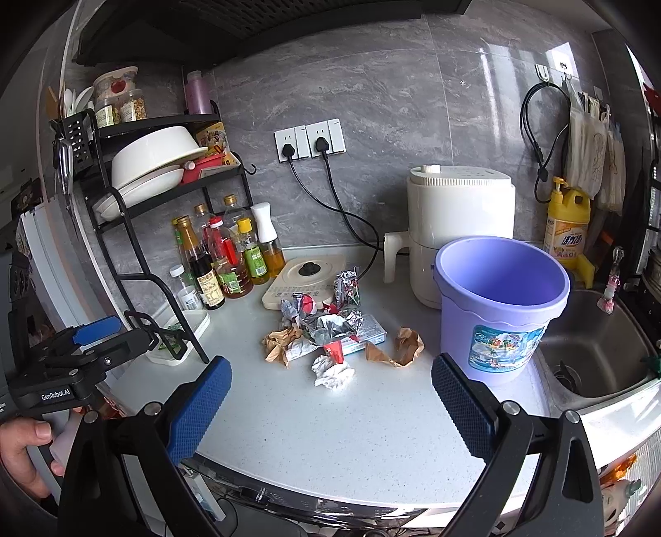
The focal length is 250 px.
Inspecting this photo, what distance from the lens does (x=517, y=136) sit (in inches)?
16.35

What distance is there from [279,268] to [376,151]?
408 millimetres

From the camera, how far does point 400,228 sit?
0.64 metres

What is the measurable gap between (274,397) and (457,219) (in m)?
0.41

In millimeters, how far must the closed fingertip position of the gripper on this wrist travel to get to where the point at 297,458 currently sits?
241

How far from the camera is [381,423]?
29.9cm

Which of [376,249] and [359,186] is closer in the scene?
[359,186]

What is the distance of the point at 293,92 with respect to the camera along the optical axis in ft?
1.65

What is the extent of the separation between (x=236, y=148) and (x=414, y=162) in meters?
0.48

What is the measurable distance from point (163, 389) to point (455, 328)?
0.52 metres

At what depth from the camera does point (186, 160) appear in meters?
0.41

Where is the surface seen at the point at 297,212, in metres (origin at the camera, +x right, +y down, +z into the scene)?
(-0.091, -0.197, 0.683)

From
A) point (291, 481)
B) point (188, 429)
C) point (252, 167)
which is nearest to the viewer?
point (188, 429)

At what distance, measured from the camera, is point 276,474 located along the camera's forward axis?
0.822ft

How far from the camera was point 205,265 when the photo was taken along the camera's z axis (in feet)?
1.90

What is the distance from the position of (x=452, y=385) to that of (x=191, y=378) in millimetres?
480

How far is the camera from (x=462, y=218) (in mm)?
358

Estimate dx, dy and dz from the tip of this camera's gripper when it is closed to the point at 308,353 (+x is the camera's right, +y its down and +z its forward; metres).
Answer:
(-0.040, 0.088, 0.311)

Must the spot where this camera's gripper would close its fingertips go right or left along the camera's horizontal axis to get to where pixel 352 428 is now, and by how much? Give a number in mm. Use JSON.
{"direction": "right", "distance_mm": 28}

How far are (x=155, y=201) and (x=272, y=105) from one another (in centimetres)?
39.3

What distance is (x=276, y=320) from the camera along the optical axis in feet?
1.77

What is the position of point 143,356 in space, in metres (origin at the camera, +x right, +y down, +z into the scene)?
(-0.458, 0.180, 0.481)

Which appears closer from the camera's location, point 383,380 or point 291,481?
point 291,481

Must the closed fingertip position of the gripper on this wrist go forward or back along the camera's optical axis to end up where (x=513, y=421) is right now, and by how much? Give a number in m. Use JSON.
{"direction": "back", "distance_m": 0.075}

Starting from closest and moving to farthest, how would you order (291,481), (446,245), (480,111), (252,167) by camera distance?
(291,481) → (446,245) → (480,111) → (252,167)

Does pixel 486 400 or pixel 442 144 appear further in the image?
pixel 442 144

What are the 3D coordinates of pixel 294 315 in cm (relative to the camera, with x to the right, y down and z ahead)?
(-6.6, 5.9, 45.8)
